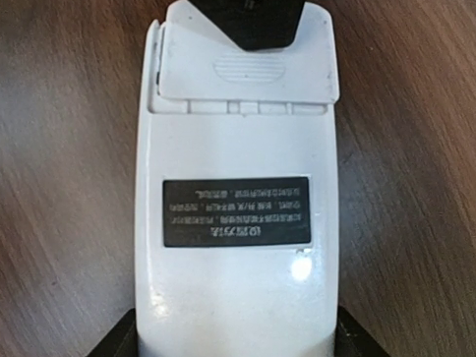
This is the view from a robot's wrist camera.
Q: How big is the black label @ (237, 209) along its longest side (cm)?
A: about 3.7 centimetres
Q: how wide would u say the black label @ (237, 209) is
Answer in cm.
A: about 1.7 centimetres
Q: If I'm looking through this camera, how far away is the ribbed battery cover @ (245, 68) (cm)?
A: about 8.7 centimetres
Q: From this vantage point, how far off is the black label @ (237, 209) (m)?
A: about 0.081 metres
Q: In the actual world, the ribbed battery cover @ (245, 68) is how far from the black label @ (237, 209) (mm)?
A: about 37 millimetres
